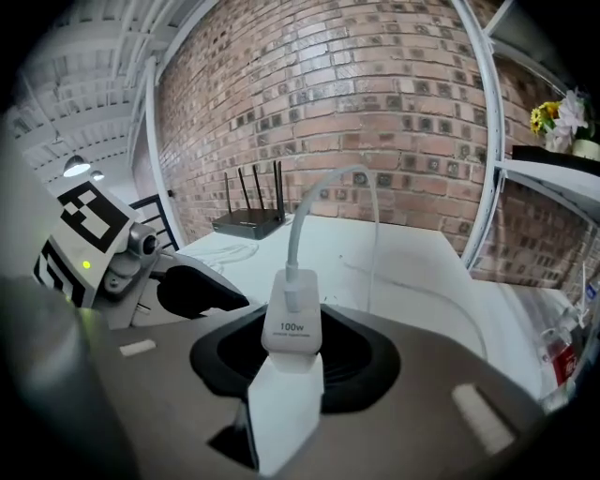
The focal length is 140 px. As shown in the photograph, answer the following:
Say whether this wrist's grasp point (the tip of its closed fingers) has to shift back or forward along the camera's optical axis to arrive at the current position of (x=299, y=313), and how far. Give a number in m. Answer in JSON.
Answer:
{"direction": "back", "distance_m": 0.030}

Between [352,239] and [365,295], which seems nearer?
[365,295]

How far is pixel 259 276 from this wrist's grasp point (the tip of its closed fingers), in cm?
19.1

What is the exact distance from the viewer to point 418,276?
223 mm

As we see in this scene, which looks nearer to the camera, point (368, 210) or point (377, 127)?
point (377, 127)

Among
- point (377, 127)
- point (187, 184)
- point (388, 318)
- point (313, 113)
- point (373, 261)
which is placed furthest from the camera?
point (187, 184)

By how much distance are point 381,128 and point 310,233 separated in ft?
1.291

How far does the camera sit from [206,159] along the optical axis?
746 mm

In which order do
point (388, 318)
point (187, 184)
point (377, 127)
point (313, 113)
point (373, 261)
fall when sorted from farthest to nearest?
point (187, 184) > point (313, 113) > point (377, 127) > point (373, 261) > point (388, 318)

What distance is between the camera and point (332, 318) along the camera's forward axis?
0.072m

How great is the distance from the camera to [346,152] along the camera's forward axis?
1.351ft

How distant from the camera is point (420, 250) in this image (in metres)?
0.291

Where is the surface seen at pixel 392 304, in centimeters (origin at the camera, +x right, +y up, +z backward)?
(14.8, -10.6, -18.6)

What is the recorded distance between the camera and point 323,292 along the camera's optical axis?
231mm

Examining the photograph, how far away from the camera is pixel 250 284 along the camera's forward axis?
0.260 meters

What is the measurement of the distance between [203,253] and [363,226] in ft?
1.674

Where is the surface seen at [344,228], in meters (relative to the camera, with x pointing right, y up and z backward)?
(0.150, 0.028, -0.446)

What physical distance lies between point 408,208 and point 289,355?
20.23 inches

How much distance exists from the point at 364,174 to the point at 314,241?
276 mm

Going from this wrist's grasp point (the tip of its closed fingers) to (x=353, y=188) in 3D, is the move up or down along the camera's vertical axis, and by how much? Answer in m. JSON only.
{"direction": "up", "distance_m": 0.218}

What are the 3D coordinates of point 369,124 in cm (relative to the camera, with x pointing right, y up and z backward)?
(21.8, 34.4, -33.7)

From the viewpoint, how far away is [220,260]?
0.338 m

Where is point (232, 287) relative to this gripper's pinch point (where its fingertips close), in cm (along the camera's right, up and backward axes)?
(-7.2, -0.7, -4.7)

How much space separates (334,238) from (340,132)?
13.62 inches

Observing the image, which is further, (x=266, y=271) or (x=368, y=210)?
(x=368, y=210)

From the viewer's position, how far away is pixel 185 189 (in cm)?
105.8

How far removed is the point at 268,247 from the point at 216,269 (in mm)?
147
